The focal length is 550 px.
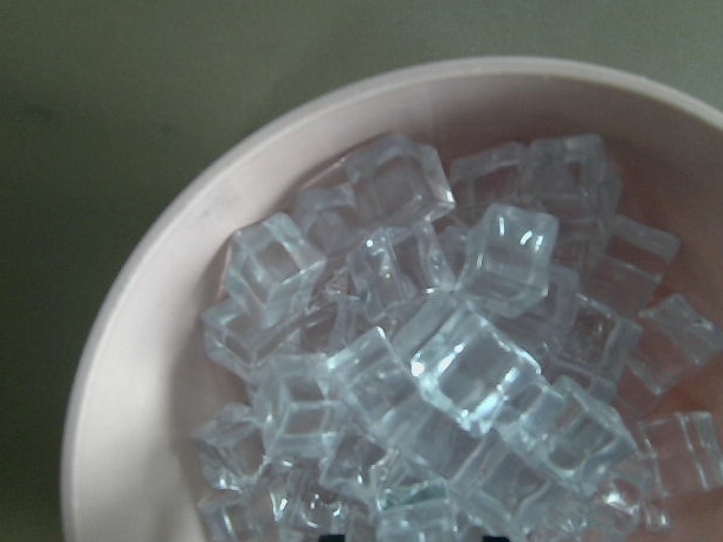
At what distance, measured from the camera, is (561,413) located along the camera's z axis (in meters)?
0.156

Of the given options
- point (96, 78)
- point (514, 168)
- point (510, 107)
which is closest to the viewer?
point (510, 107)

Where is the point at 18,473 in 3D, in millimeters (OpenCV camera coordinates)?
(-140, 83, 223)

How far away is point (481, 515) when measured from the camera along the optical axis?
0.162 meters

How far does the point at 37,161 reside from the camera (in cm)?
21.1

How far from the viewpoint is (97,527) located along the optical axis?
0.132m

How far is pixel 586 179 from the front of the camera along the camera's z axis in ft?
0.496

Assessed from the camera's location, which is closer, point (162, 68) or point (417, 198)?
point (417, 198)

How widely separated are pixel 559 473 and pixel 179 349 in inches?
4.62

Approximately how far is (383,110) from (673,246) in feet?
0.339

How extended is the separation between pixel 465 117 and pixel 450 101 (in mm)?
14

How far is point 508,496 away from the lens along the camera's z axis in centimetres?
16.3

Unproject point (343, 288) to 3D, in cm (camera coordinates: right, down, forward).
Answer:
(-0.5, 0.5, 16.6)

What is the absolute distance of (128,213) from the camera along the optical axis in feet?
0.704

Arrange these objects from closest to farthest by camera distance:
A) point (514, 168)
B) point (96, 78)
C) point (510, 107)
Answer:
1. point (510, 107)
2. point (514, 168)
3. point (96, 78)

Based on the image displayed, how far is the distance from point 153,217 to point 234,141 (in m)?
0.044

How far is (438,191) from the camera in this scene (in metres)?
0.159

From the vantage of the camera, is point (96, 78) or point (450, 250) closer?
point (450, 250)

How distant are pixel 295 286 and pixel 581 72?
9.3 cm

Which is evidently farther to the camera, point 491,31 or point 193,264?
point 491,31

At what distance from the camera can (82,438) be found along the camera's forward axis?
124 millimetres

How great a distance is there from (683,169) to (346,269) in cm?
9.4

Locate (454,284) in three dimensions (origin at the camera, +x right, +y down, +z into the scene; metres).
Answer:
(0.027, 0.004, 0.158)
